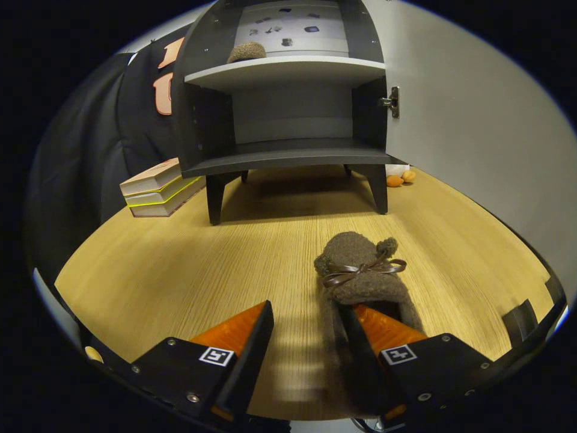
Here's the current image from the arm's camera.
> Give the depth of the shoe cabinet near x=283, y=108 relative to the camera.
43.6 centimeters
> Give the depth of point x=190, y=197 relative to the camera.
48.5 centimeters
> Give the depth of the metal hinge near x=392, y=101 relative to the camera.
20.8 centimeters
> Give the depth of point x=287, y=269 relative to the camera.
23.5 centimeters
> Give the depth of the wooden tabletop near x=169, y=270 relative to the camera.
25.3 centimeters
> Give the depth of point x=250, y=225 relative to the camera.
34.0 centimeters
